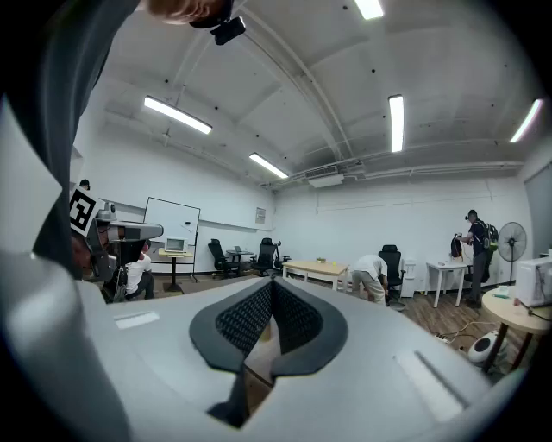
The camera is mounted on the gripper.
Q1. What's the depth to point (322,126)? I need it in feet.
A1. 7.4

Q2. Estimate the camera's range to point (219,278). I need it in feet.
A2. 10.2

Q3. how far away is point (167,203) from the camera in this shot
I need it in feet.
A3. 8.0

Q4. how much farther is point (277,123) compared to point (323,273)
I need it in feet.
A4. 2.1

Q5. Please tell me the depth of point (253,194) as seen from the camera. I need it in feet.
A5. 14.8

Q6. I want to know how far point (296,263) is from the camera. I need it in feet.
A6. 7.8

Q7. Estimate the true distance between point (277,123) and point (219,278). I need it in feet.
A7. 13.1

